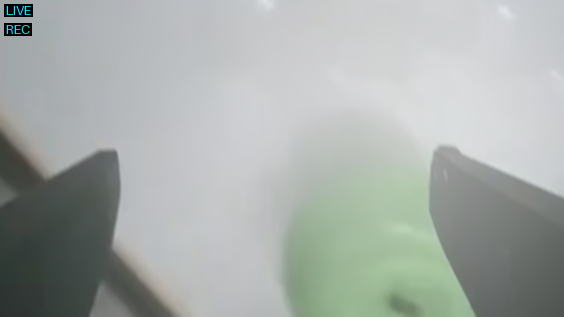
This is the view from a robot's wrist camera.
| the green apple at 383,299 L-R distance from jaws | right 0.040 m |
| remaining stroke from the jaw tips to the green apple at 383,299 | 0.042 m |
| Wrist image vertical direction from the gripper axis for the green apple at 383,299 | down |
